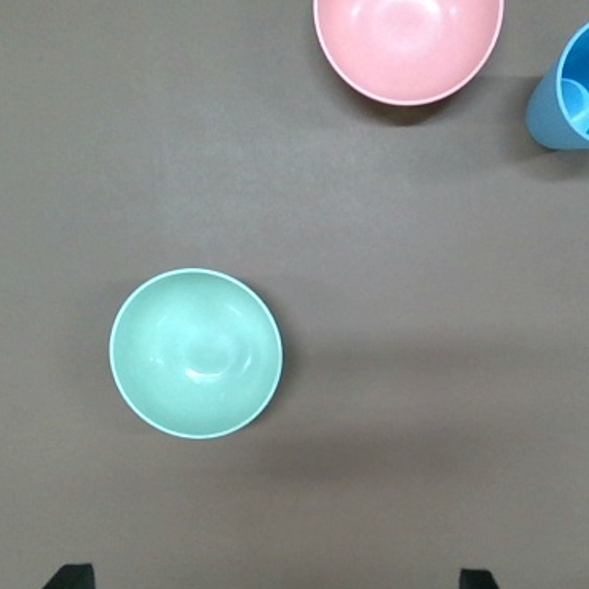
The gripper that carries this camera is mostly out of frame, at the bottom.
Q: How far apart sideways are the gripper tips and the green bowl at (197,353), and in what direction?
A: 9.4 cm left
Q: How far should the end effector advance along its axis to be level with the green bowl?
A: 37.2 cm
